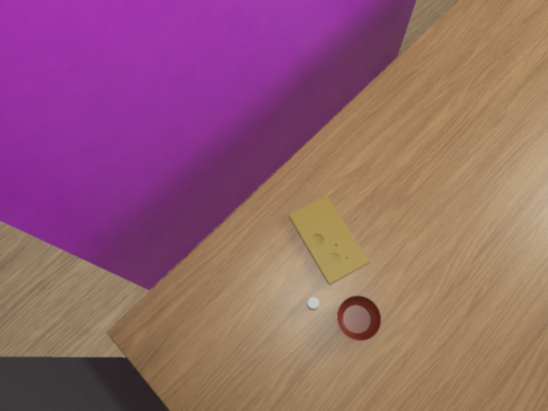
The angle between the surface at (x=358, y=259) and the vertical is 90 deg.
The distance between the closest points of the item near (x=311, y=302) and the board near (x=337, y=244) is 3.8 cm.
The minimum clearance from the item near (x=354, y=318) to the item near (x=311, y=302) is 3.5 cm.
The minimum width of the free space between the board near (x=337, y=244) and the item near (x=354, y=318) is 4.1 cm.
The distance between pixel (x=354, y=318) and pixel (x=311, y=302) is 8.8 cm.
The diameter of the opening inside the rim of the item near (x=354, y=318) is 7.9 cm.
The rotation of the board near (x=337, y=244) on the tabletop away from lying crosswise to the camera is 62 deg.
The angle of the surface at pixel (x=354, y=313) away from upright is 90 deg.
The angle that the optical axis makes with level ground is 68 deg.
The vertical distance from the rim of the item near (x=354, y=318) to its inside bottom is 2.7 cm.
